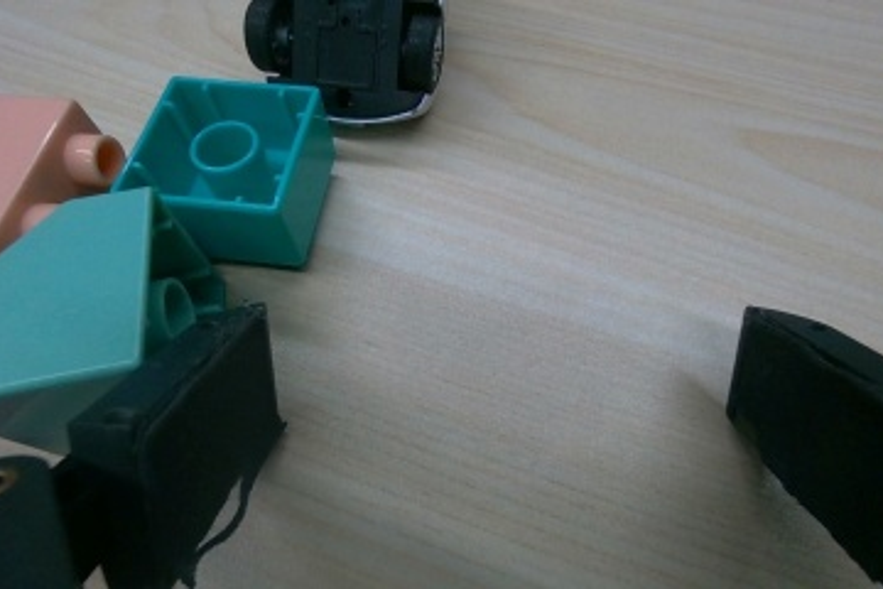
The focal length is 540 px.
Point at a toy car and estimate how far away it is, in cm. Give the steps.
Position in the image: (359, 47)
Edges: (253, 62), (440, 62)
Apparent span = 440 - 253 = 187 px
True span ≈ 4.3 cm
Distance from the camera = focal length × true span / apparent span = 540 × 4.3 / 187 = 12.4 cm
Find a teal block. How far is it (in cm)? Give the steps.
Position in the image: (234, 148)
Edges: (217, 257), (233, 82)
Apparent span = √((233 - 217)² + (257 - 82)²) = 176 px
True span ≈ 3.6 cm
Distance from the camera = focal length × true span / apparent span = 540 × 3.6 / 176 = 11.0 cm
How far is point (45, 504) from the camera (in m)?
0.05
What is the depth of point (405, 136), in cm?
13.4
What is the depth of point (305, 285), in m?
0.11
